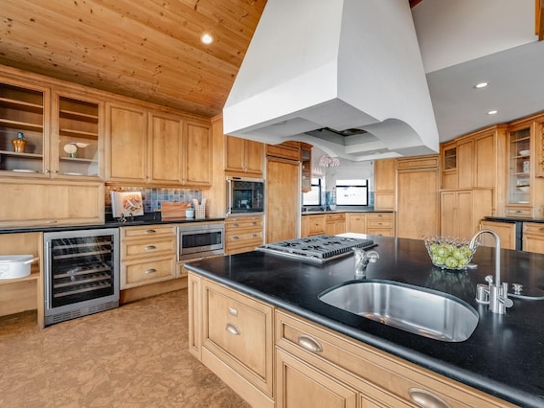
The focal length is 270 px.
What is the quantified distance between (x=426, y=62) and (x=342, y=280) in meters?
2.25

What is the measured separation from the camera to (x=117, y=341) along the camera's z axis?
222 centimetres

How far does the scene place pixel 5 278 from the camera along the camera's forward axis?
2321 mm

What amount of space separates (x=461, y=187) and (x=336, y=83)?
16.0 ft

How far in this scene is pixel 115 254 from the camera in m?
2.87

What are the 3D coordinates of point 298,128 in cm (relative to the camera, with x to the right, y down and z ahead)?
(17, -48, 169)

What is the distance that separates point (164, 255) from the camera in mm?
3211

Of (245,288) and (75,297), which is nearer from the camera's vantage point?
(245,288)

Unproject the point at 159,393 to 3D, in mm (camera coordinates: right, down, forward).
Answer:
(-684, 1152, 1636)

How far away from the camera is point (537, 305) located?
36.5 inches

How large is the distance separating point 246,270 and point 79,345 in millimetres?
1792

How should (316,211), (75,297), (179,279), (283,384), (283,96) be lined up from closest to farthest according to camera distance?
(283,384)
(283,96)
(75,297)
(179,279)
(316,211)

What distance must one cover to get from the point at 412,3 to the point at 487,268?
225 centimetres

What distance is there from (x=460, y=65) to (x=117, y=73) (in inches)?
131

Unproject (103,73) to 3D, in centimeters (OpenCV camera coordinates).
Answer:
(-178, -139, 287)

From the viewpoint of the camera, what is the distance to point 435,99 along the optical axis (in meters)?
3.02

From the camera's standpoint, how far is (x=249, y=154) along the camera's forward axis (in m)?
3.93

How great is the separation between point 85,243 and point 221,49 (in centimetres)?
242

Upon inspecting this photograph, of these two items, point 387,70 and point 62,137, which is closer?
point 387,70

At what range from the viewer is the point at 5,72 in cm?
245

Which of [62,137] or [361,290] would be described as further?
[62,137]

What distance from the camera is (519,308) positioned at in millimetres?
899

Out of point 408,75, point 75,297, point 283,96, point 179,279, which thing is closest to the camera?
point 283,96
